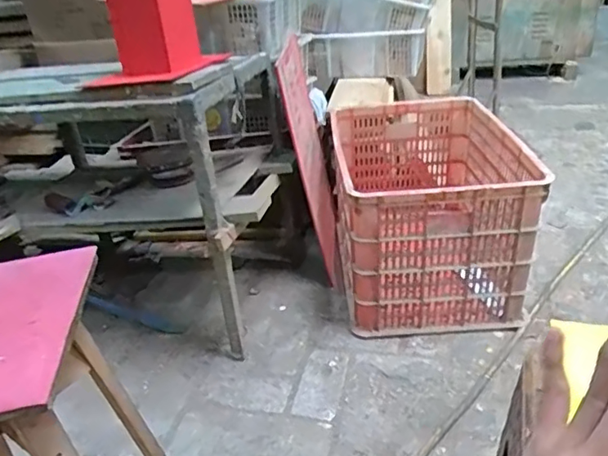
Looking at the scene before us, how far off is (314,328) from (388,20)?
4.023 ft

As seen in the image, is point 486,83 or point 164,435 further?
point 486,83

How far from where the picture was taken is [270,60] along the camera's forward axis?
1321 millimetres

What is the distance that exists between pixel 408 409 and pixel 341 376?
0.563 feet

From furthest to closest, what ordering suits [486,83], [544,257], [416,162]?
[486,83] → [416,162] → [544,257]

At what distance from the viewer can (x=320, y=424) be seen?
3.561 feet

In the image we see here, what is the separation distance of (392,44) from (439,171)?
1.862ft

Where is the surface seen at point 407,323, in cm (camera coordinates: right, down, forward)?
(24.7, 22.7, 129.6)

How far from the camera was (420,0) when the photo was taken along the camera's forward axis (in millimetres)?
1962

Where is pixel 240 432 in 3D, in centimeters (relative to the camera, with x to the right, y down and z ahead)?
(-12.6, 40.8, 107.8)

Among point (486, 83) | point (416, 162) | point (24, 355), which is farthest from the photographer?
point (486, 83)

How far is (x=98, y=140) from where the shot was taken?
213.8cm

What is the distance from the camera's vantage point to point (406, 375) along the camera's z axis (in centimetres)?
118.7

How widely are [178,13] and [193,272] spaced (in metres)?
0.769

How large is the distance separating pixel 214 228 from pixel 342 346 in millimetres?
443

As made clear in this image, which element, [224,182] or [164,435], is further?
[224,182]

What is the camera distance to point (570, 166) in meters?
2.141

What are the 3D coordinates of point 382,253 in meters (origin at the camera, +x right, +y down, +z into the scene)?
(0.173, 0.057, 1.193)

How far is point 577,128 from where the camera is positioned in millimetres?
2525

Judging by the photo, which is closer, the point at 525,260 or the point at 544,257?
the point at 525,260

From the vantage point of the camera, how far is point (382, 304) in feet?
4.166

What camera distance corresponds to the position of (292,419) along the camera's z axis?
110.2 cm

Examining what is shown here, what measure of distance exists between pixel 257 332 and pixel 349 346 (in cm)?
23.6
